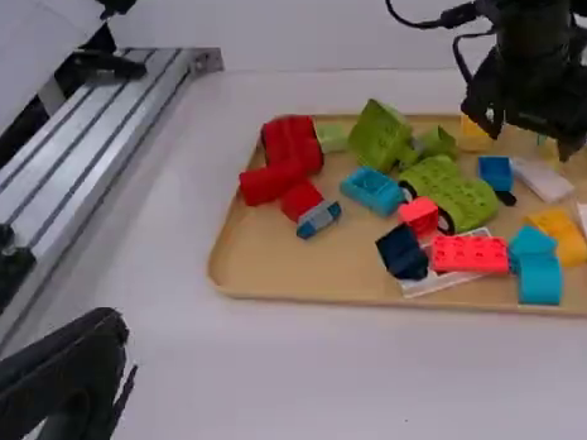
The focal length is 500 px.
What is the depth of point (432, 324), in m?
0.403
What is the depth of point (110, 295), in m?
0.444
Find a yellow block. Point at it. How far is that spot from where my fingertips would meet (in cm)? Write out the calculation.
Where the fingertips would meet: pixel (362, 333), depth ≈ 9.5 cm
Yellow block: pixel (554, 221), depth ≈ 45.1 cm
Forward = object depth - fingertip depth = 45.1 - 9.5 = 35.6 cm
Right of the fingertips ≈ 17.8 cm
Down from the fingertips ≈ 3.0 cm
Distance = sqrt(forward^2 + right^2 + down^2) = sqrt(35.6^2 + 17.8^2 + 3.0^2) = 39.9 cm
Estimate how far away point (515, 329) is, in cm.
39.5
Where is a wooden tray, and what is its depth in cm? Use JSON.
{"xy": [258, 259], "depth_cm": 46.1}
